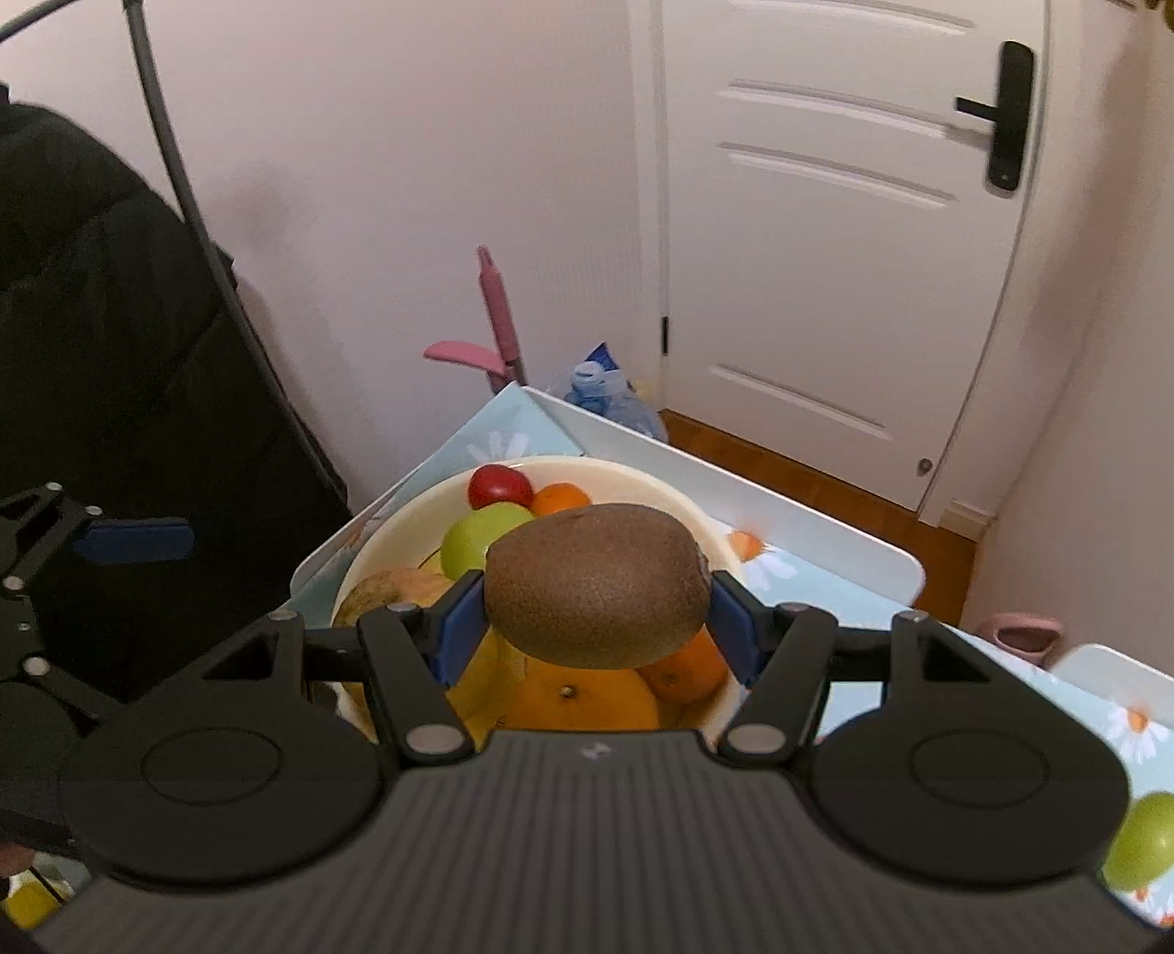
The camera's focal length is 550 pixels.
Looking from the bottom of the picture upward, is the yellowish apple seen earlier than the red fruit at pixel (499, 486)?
yes
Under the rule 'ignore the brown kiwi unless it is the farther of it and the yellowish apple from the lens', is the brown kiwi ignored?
yes
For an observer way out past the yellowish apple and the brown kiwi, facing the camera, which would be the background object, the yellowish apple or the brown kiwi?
the brown kiwi
